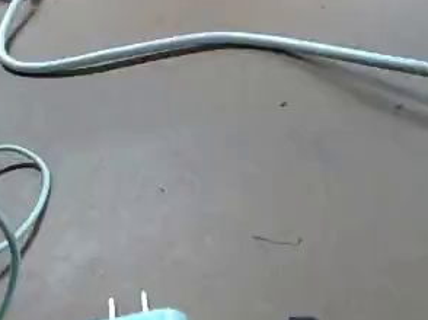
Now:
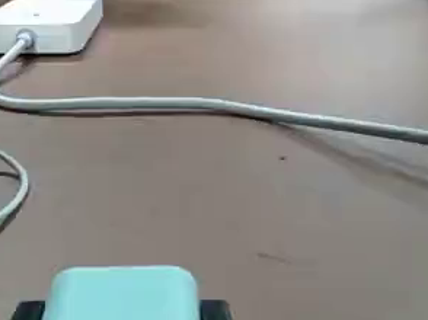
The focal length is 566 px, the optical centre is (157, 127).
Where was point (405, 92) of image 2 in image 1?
out of view
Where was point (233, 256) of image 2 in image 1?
[234, 242]
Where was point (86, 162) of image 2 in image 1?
[102, 137]
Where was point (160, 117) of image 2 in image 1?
[169, 59]
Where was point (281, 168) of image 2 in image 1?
[284, 117]
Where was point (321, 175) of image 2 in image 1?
[322, 121]
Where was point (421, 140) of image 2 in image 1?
[422, 71]
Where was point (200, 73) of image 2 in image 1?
out of view
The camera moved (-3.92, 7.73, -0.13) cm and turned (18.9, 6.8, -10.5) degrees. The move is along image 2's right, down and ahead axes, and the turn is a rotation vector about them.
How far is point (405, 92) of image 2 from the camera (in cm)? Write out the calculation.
In image 1: out of view, so can't triangulate
Estimated depth ≈ 38.6 cm
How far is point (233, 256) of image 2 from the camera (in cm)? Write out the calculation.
In image 1: (234, 242)
Lens distortion: small
Corrected for the turn = (234, 242) rotated by (-18.9, -6.8, 10.5) degrees = (128, 464)
Shift in y = 464 - 256 = 208 px
Pixels from centre = 464 - 127 = 337 px
Depth = (focal length · move down - pixels from centre · move ahead) / shift = (566 · 7.73 - 337 · (-0.13)) / 208 = (4375.18 - (-43.81)) / 208 = 4418.99 / 208 = 21.2 cm
